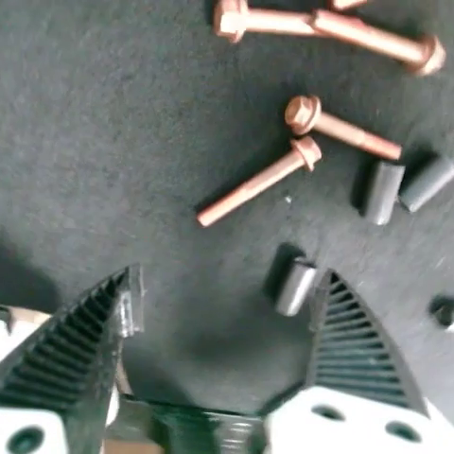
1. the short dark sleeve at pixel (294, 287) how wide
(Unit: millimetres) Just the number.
17
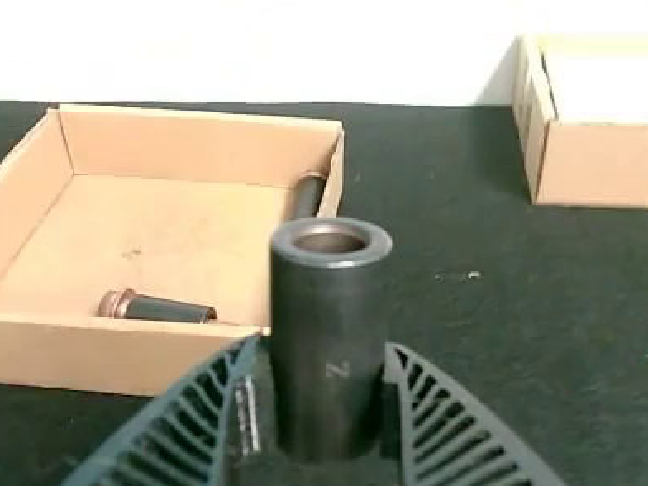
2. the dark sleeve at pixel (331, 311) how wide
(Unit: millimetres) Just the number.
19
